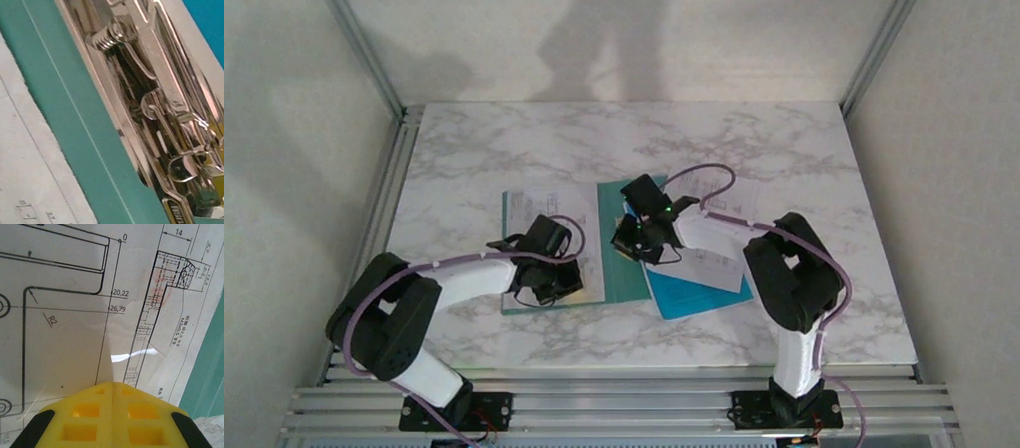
distance from camera to the spot at (79, 157), in cm?
It's 13.0 cm away.
Identify whichever of the spot at (42, 120) and the shiny metal clip at (161, 99) lies farther from the camera.
Farther: the spot at (42, 120)
I want the depth gap: how far behind the spot at (146, 114) is the spot at (95, 144), in cm?
2.0 cm.
